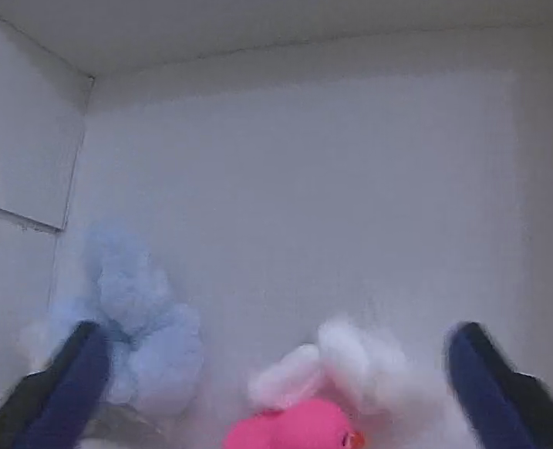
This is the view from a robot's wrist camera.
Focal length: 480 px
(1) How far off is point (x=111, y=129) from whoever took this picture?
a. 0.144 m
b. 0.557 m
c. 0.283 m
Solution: c.
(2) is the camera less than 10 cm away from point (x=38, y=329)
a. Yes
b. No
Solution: b.
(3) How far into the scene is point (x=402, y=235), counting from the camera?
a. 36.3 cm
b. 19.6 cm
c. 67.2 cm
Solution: b.
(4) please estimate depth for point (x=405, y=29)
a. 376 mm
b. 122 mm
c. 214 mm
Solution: c.
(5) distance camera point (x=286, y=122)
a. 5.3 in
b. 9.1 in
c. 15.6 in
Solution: b.
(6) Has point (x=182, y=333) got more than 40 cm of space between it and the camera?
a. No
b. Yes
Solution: a.
